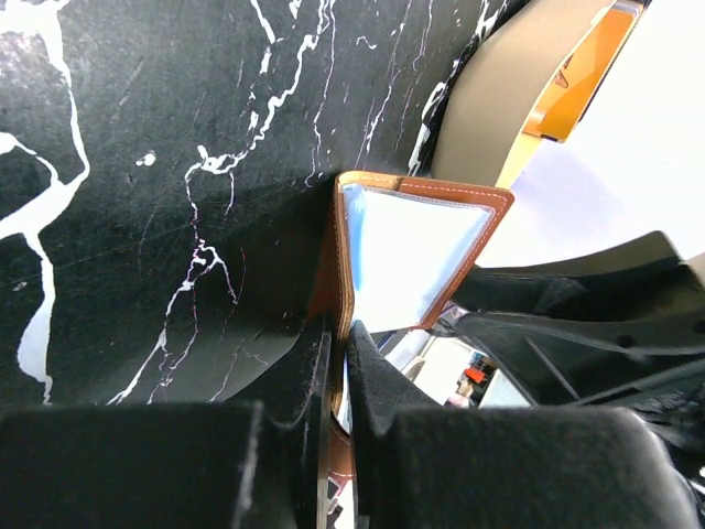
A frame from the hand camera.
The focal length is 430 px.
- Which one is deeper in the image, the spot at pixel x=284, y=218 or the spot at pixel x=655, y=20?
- The spot at pixel x=655, y=20 lies farther out.
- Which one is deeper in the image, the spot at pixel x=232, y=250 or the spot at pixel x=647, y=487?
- The spot at pixel x=232, y=250 lies farther out.
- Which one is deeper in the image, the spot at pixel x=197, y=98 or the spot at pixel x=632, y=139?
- The spot at pixel x=632, y=139 lies farther out.
